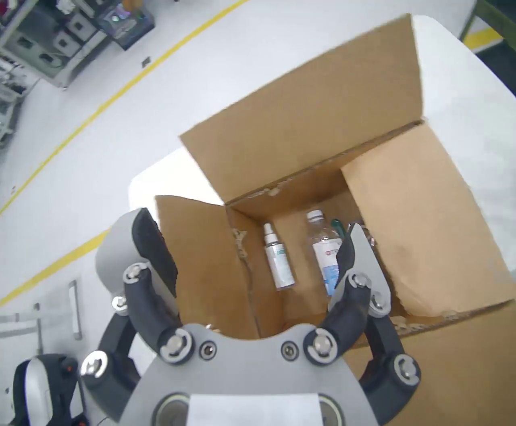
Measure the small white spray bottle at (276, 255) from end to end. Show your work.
Physical size ≈ 14.0 cm
Edges: (266, 223), (286, 287)
Size in pixels = sqrt((286 - 266)^2 + (287 - 223)^2) = 67 px
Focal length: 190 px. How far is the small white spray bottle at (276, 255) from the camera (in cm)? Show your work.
Depth = focal length * physical size / size in pixels = 190 * 14.0 / 67 = 39.7 cm
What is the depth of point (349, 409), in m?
0.047
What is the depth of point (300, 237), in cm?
42.0
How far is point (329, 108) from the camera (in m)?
0.239
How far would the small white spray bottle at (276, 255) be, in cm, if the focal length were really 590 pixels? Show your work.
Depth = focal length * physical size / size in pixels = 590 * 14.0 / 67 = 123.3 cm
